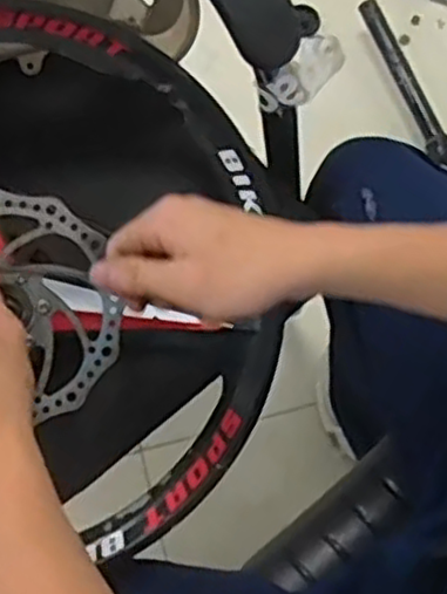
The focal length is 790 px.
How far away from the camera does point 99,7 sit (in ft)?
1.891

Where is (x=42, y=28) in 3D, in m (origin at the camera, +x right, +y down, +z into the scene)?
(-0.126, -0.188, 0.532)

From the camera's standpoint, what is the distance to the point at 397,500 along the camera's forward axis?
2.123 feet

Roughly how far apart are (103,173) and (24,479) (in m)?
0.317

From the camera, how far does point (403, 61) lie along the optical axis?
3.747 ft

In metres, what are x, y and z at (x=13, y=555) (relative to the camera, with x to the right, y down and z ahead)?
(-0.096, 0.116, 0.368)

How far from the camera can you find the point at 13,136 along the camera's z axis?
64.3 cm

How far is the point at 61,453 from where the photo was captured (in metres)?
0.615

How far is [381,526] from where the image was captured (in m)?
0.641

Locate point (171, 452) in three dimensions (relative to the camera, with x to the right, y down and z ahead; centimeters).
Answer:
(-6.7, 19.4, 102.3)

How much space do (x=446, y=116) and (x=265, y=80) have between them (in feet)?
2.303

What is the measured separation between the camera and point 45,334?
1.692 feet

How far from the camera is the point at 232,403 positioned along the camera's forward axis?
61.6 centimetres

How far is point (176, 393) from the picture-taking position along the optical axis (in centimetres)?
62.1
